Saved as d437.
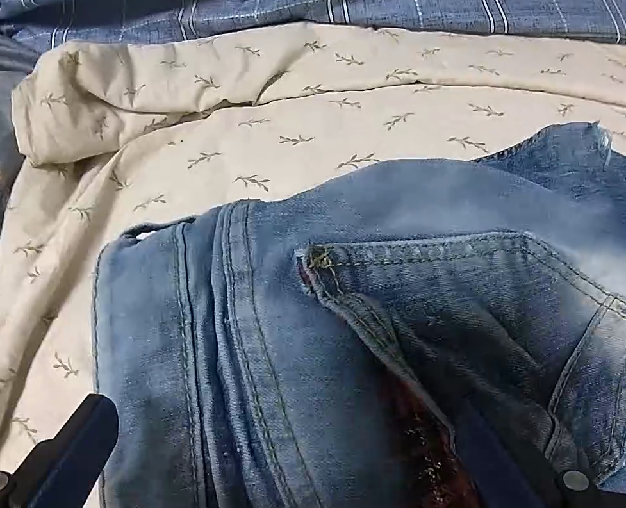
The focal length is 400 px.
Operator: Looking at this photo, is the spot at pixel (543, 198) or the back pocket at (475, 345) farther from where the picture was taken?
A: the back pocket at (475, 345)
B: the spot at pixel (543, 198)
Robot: B
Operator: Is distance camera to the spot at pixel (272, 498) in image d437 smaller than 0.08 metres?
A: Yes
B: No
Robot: B
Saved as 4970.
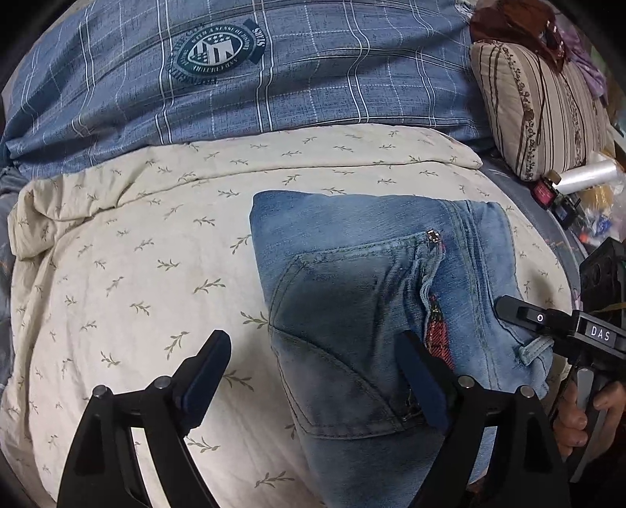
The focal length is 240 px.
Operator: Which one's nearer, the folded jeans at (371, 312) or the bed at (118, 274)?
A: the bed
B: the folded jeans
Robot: B
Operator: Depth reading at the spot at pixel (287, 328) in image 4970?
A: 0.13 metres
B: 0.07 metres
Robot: A
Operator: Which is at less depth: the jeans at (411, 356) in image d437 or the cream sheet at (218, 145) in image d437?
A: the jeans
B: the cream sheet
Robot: A
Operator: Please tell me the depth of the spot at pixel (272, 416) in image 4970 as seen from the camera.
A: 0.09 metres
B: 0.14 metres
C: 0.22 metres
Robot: B
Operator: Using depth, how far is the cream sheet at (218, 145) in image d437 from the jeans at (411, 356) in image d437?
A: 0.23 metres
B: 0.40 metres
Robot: A
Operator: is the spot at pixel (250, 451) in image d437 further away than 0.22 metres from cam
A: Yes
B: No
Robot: B
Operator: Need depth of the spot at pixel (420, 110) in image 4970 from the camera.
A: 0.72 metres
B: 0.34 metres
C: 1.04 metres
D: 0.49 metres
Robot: B
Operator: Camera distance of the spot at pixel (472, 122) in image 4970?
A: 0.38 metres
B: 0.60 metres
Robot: A
